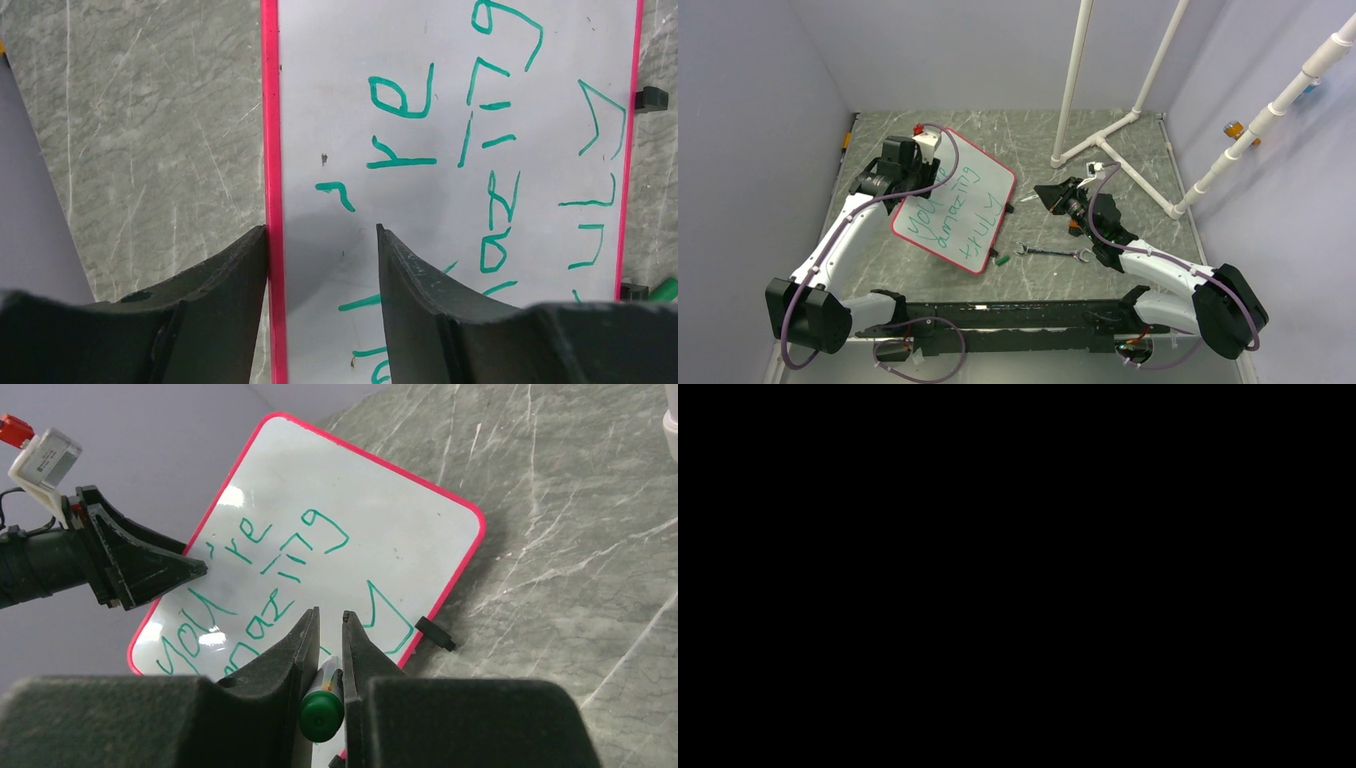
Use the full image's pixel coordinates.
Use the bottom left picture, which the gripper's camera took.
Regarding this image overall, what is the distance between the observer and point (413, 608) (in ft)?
1.05

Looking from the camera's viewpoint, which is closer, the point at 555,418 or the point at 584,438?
the point at 584,438

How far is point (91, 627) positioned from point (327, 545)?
0.54 metres

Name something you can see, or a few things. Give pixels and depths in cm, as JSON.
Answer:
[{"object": "green marker", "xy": [321, 713], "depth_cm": 8.3}]

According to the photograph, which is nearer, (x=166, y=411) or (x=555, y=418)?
(x=555, y=418)

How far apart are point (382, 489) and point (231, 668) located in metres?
0.25

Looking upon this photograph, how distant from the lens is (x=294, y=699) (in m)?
0.08

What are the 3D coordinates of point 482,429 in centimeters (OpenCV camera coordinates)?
(16.4, -17.3, 41.2)

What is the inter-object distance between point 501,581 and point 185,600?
344mm

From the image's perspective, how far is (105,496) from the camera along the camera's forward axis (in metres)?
0.63

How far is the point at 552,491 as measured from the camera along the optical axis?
0.31m

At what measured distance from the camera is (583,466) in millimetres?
303

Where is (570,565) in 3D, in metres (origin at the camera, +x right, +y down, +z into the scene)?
(0.180, -0.007, 0.275)

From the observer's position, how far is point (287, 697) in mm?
69

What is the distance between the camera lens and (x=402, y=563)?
33.2 cm

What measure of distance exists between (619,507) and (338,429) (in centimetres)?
55.3

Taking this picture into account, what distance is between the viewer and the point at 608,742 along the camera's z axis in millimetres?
215

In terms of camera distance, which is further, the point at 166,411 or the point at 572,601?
the point at 166,411
